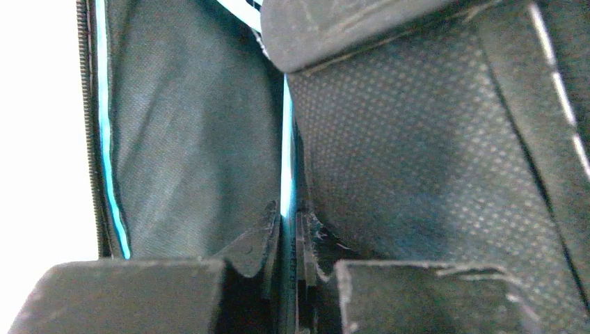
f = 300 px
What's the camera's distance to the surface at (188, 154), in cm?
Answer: Approximately 15.4 centimeters.
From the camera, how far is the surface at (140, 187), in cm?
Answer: 16.1 centimeters.
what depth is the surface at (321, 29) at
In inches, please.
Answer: Around 1.8 inches.
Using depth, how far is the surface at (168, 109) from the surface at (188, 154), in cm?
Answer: 2.5 centimeters
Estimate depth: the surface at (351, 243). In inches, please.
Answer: 3.3 inches from the camera.
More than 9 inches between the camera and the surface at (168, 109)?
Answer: No
